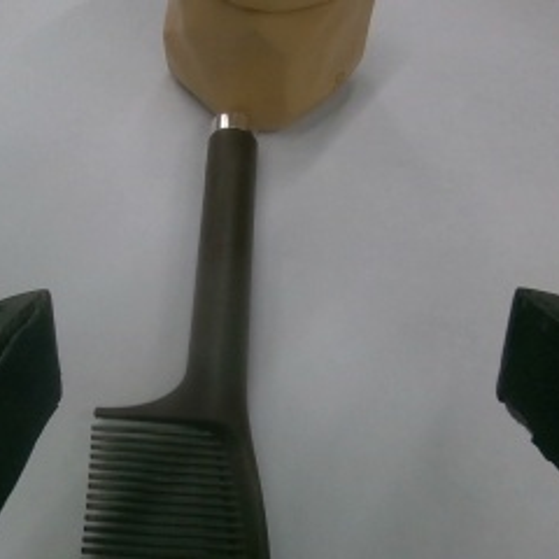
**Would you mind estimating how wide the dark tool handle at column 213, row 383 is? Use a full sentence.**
Width-wise, the dark tool handle at column 213, row 383 comes in at 17 mm.

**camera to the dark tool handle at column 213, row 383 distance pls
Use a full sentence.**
From the viewpoint of this photo, the dark tool handle at column 213, row 383 is 149 mm away.

